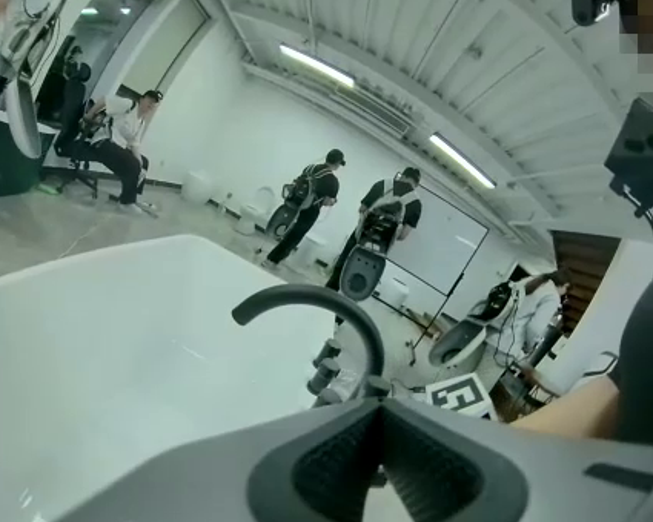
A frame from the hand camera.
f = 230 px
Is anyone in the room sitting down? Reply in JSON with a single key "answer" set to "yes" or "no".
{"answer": "yes"}
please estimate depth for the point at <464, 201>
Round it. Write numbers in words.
Twelve feet
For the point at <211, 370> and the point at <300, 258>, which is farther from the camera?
The point at <300, 258>
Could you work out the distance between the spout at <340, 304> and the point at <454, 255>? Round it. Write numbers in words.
Eight feet
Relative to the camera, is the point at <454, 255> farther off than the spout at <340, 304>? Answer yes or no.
Yes
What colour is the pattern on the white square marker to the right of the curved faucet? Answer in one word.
Black
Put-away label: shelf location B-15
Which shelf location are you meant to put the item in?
The item should go in shelf location B-15.
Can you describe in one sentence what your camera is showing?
A wide, tilted view of a bright white room shows a white basin with a dark curved faucet up close, and several people behind it, some wearing bulky equipment on their backs.
